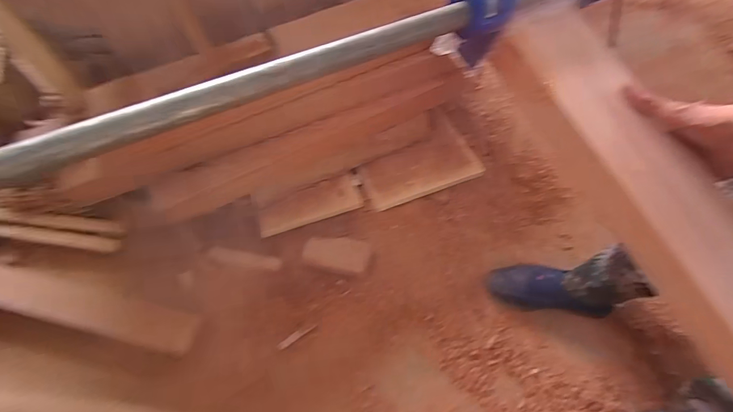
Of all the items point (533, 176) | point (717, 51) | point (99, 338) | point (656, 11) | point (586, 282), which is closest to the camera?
point (586, 282)

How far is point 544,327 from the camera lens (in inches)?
30.50

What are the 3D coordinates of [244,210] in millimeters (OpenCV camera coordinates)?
(-310, 11, 938)

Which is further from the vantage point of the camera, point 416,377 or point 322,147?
point 322,147

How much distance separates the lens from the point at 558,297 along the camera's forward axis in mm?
761

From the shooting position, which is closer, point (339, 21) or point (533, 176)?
point (339, 21)

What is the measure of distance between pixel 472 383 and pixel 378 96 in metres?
0.64

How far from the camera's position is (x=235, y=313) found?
82.7 centimetres

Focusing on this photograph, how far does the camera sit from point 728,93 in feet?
3.77

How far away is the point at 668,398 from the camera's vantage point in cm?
68.5

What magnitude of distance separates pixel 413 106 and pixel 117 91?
0.64 meters

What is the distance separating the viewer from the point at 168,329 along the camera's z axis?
80.4cm

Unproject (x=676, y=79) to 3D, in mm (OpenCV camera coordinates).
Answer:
(1018, -414, 1210)

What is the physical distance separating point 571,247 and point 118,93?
1044 millimetres

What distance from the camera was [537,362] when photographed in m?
0.73

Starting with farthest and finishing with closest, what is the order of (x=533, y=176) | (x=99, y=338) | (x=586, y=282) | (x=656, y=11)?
(x=656, y=11), (x=533, y=176), (x=99, y=338), (x=586, y=282)

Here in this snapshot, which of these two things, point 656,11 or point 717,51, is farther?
point 656,11

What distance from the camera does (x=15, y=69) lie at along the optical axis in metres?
1.08

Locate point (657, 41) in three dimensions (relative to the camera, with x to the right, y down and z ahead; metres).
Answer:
(0.982, -0.556, 1.243)

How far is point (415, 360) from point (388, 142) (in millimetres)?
515

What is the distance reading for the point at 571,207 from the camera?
3.046 feet

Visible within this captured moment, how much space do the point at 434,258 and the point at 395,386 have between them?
28.8 cm

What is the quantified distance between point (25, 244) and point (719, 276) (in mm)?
1260
